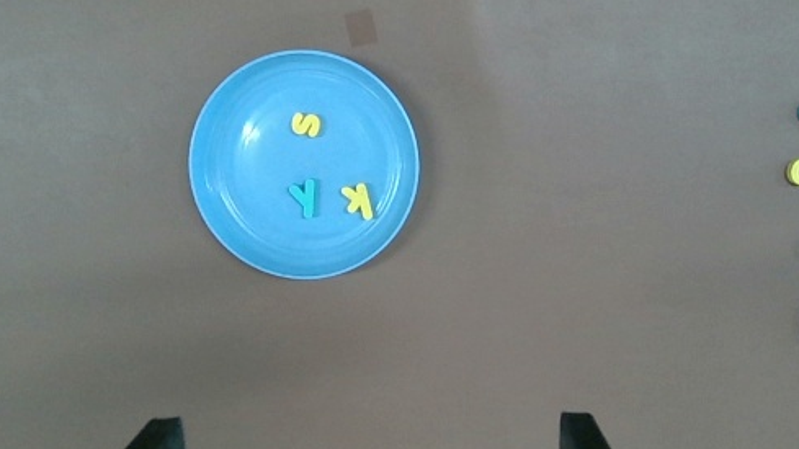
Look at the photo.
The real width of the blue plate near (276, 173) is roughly 19.7 centimeters.
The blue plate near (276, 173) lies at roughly 56.4 centimeters from the camera.
